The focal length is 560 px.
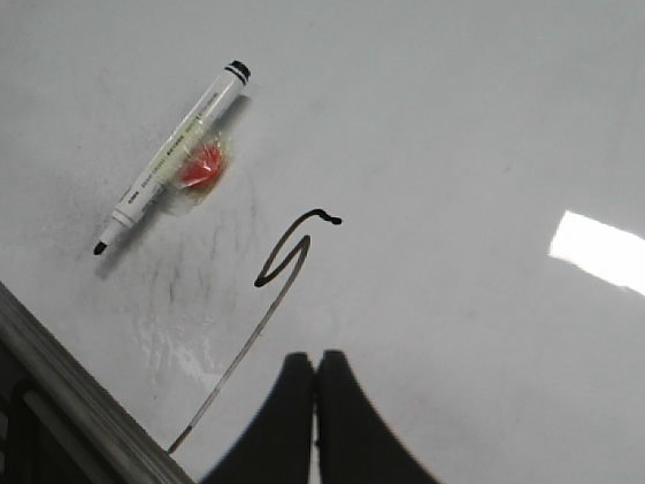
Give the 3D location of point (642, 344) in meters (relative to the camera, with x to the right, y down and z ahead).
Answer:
(0.128, 0.041, 0.229)

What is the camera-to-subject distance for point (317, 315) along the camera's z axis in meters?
0.278

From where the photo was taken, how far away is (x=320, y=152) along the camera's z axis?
32.3 cm

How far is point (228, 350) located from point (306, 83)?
0.560 feet

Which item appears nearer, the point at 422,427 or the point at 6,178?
the point at 422,427

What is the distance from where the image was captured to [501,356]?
0.243m

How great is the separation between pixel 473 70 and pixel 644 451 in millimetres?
203

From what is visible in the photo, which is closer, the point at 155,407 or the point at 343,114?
the point at 155,407

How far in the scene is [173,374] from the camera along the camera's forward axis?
0.946ft

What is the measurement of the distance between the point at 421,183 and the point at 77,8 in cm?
34.9

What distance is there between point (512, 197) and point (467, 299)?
5.6 centimetres

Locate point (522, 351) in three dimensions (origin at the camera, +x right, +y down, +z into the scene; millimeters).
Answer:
(85, 46, 242)

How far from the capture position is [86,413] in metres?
0.286

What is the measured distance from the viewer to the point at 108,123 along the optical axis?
0.392m

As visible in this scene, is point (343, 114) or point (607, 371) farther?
point (343, 114)

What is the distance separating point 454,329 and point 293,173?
5.09 inches

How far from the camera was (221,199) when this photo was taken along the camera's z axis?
0.331 m

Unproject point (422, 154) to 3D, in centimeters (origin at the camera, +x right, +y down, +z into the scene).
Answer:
(5.3, -4.7, 30.0)

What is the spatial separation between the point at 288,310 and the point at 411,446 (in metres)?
0.088

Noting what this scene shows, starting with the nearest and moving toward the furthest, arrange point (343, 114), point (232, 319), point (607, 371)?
point (607, 371)
point (232, 319)
point (343, 114)

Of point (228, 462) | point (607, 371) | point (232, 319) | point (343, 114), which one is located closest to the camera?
point (228, 462)

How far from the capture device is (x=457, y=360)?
24.8 centimetres

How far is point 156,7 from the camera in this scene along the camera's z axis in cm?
43.3
